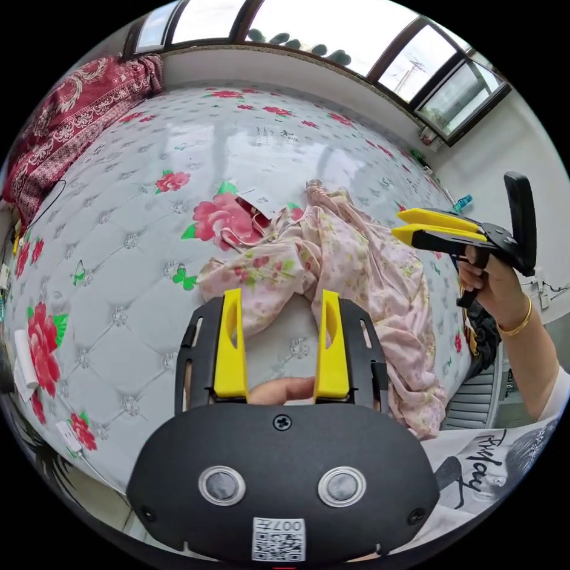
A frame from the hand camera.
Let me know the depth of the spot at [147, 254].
about 0.246m
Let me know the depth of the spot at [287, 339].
about 0.269m
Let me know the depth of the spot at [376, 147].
about 0.803m
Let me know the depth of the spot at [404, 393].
about 0.240m
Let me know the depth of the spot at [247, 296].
about 0.234m
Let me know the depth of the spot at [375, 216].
about 0.466m
